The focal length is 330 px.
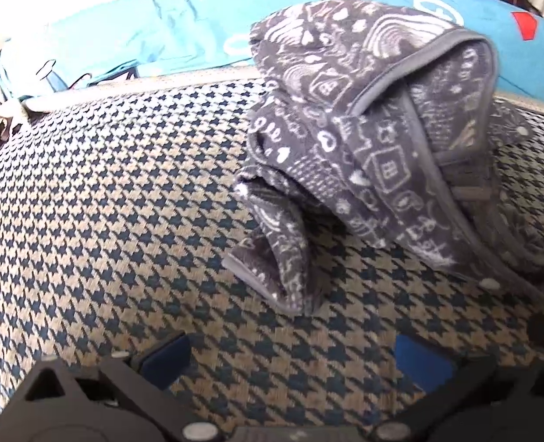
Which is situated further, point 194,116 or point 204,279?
point 194,116

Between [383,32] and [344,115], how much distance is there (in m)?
0.06

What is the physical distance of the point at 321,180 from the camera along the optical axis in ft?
0.71

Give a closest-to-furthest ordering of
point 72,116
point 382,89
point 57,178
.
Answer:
point 382,89
point 57,178
point 72,116

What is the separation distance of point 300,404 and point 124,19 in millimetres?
620

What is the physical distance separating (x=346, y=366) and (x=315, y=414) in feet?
0.12

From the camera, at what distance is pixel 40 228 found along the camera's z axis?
301mm

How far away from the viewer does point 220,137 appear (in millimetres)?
367

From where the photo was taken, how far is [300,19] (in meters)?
0.23

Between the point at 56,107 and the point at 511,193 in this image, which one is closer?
the point at 511,193

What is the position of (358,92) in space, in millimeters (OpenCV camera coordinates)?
(48, -74, 171)

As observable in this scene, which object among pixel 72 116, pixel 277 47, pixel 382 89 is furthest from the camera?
pixel 72 116

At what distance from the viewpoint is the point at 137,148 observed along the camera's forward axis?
374mm

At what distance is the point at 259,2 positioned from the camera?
415 mm

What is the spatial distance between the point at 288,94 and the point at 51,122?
1.626ft

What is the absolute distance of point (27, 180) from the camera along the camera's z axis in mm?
371

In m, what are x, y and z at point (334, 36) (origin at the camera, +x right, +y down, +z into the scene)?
(0.041, -0.133, 0.202)

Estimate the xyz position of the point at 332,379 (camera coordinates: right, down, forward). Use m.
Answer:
(0.037, 0.099, 0.185)

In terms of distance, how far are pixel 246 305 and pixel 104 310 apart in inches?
4.63

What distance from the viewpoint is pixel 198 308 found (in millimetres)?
226

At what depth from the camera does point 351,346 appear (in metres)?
0.20

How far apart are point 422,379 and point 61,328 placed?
26.5cm

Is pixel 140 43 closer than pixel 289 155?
No
